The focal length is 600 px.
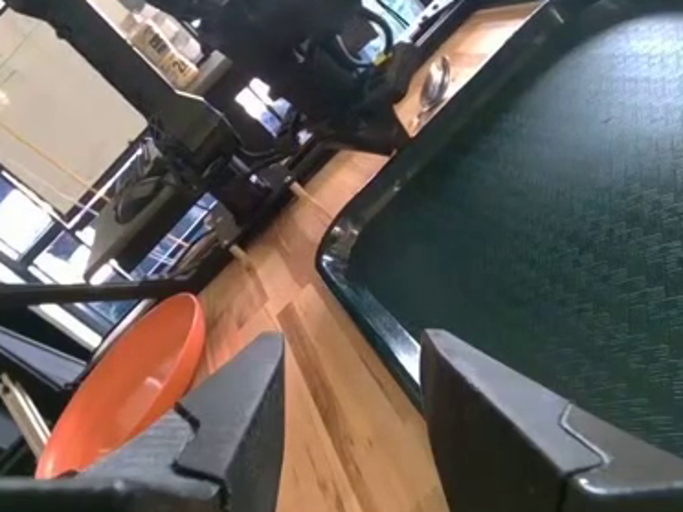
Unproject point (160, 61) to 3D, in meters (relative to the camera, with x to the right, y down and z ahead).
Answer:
(-0.381, -0.409, 1.220)

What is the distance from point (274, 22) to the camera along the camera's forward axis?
1.491ft

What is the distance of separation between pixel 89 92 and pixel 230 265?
2.845 m

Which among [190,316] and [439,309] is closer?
[439,309]

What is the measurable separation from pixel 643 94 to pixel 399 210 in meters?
0.200

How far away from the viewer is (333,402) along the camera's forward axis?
0.396 m

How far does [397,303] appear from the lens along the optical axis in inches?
16.56

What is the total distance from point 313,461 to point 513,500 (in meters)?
0.316

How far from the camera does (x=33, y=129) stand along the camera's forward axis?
3.133 m

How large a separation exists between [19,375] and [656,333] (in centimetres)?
72.3

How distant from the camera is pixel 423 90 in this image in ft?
2.195

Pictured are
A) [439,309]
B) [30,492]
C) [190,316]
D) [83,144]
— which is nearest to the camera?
[30,492]

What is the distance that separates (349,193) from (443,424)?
541 mm

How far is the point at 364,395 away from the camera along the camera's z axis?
0.380m

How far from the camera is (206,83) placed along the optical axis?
41.17 inches

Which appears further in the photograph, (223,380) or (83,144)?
(83,144)

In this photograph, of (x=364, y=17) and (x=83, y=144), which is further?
(x=83, y=144)

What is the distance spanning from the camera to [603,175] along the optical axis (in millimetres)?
362

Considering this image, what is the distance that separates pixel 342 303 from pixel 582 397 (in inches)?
7.71

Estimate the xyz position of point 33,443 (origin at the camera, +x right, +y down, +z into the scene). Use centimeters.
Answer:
(-36.5, 22.2, 67.9)

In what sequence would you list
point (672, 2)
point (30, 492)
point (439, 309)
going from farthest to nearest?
point (672, 2)
point (439, 309)
point (30, 492)

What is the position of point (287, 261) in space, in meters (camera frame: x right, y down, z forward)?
(-0.057, 0.006, 0.618)

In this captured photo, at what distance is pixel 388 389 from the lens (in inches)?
14.41
